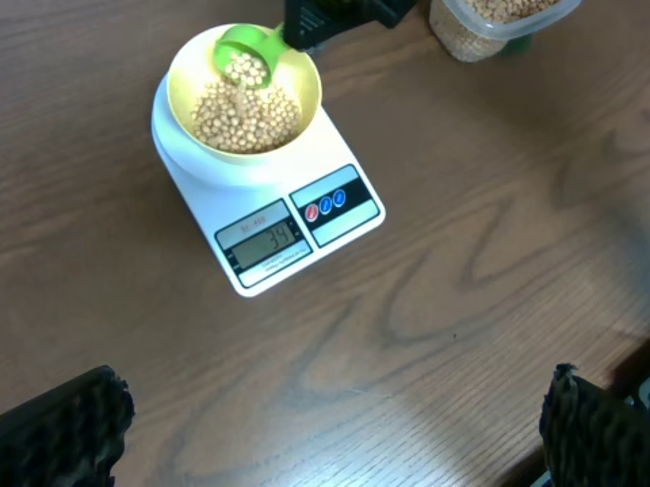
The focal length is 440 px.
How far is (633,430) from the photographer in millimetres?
68

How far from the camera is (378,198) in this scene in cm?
40.3

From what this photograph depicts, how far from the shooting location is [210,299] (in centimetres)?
37.7

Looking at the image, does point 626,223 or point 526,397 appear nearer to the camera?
point 526,397

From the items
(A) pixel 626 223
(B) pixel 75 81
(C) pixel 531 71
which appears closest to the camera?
(B) pixel 75 81

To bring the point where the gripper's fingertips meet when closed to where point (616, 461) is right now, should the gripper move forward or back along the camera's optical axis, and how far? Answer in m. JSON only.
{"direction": "back", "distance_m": 0.023}

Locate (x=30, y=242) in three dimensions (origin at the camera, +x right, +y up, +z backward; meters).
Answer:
(-0.245, 0.001, -0.373)

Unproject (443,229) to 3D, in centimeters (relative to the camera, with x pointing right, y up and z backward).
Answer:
(11.4, 1.4, -42.0)

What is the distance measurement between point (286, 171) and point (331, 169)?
4.1 cm

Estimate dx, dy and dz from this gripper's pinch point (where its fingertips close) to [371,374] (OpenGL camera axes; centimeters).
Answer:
(3.8, -7.8, -28.1)

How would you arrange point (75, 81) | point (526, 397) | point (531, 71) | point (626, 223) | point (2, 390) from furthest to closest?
point (531, 71)
point (626, 223)
point (75, 81)
point (526, 397)
point (2, 390)

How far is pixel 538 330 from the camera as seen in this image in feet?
1.32

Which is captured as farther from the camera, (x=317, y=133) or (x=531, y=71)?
(x=531, y=71)

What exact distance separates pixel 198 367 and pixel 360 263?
0.538 feet

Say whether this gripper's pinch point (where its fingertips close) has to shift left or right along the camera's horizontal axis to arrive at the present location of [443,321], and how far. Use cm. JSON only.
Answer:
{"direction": "right", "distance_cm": 10.5}

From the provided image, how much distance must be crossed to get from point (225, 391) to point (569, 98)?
47.1 cm

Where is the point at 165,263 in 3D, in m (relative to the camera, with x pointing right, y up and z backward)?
(-0.136, -0.017, -0.381)

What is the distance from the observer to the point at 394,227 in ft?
1.36

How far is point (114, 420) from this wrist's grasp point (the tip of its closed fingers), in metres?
0.05

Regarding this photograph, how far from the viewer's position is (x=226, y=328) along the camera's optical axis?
1.223ft

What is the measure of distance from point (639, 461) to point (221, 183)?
0.34 m

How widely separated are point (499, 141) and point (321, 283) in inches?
9.55

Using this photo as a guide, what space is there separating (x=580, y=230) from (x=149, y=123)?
0.44m

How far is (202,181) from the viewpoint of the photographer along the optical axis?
379mm

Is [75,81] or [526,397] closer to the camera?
[526,397]

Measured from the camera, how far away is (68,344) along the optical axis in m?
0.35

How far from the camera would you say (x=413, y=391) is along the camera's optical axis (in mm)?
376
